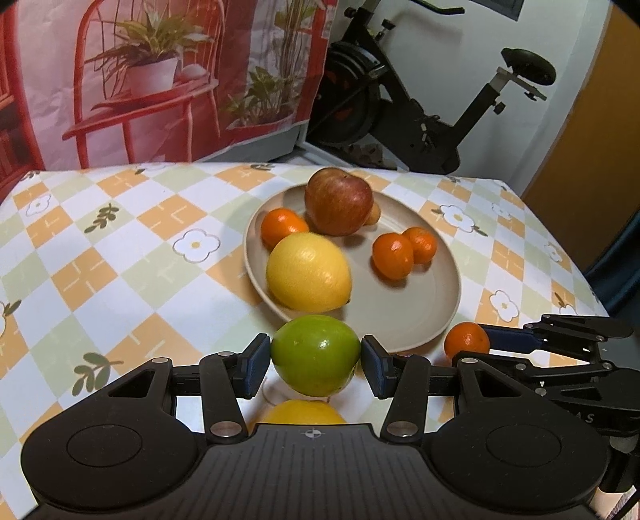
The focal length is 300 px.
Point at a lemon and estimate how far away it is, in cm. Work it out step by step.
Location: (307, 269)
Edge pixels: (266, 272), (350, 272)
Size in pixels = 350 - 266 = 84 px
Real size ≈ 5.9 cm
Depth = focal length · real size / size in pixels = 300 · 5.9 / 84 = 21.1 cm
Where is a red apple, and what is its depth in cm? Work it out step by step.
Location: (339, 199)
Edge pixels: (305, 189), (367, 217)
Size in pixels = √((367 - 305)² + (217 - 189)²) = 68 px
Real size ≈ 6.2 cm
Depth = focal length · real size / size in pixels = 300 · 6.2 / 68 = 27.4 cm
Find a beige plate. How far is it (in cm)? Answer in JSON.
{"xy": [407, 313], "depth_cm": 24.5}
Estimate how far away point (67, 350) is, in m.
0.165
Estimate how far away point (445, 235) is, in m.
0.334
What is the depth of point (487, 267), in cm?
31.1
